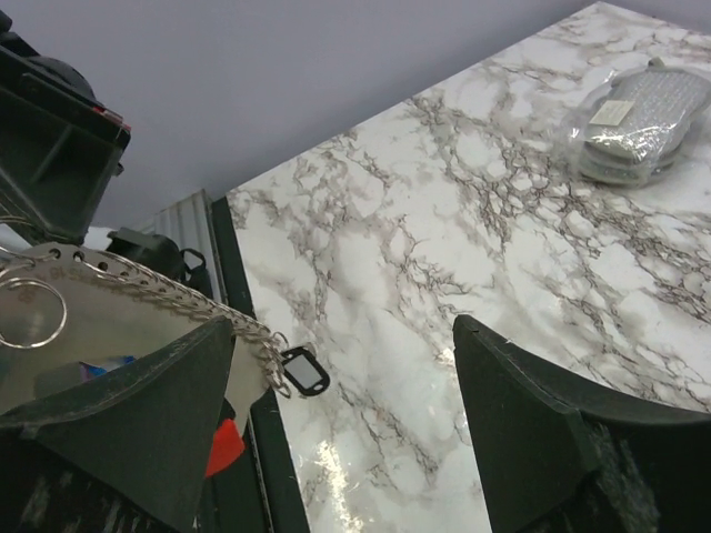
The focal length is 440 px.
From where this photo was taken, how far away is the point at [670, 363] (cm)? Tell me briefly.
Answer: 34.9cm, roughly.
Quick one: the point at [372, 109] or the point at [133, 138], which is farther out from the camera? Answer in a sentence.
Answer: The farther one is the point at [372, 109].
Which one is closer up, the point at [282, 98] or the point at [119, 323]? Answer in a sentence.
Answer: The nearer one is the point at [119, 323].
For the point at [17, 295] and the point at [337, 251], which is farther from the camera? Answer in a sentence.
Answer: The point at [337, 251], it's more distant.
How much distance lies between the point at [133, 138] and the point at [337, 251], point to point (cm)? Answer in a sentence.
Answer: That's roughly 37.1cm.
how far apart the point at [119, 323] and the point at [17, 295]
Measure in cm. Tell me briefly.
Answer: Roughly 3.2cm in a straight line.
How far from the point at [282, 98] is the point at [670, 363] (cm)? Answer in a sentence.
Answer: My estimate is 61.2cm.
